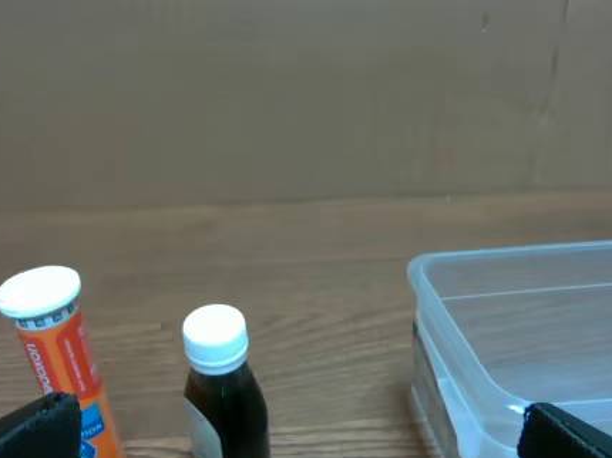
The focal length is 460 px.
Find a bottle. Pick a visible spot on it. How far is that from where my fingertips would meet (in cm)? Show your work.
Where the fingertips would meet: at (294, 421), depth ≈ 9.5 cm
Bottle: at (227, 404), depth ≈ 22.0 cm
Forward = object depth − fingertip depth = 22.0 − 9.5 = 12.5 cm
Right of the fingertips ≈ -3.4 cm
Down from the fingertips ≈ 3.6 cm
Straight-line distance = √(forward² + right² + down²) = √(12.5² + (-3.4)² + 3.6²) = 13.4 cm
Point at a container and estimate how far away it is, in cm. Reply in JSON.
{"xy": [36, 297], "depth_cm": 19.5}
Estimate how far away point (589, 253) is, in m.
0.303
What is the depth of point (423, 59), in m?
0.550
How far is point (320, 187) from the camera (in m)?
0.615
